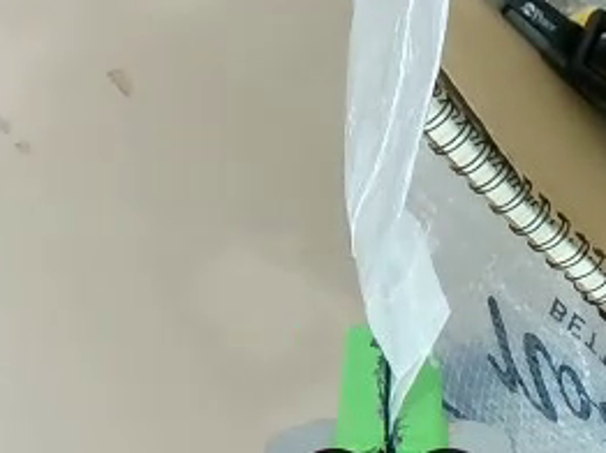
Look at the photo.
From the lens, the spot at x=61, y=246 is about 37.6 cm away.
From the lens, the spot at x=158, y=333 is about 39.0 cm away.
From the lens, the spot at x=156, y=451 is about 41.3 cm away.
From the lens, the spot at x=82, y=398 is about 40.3 cm away.
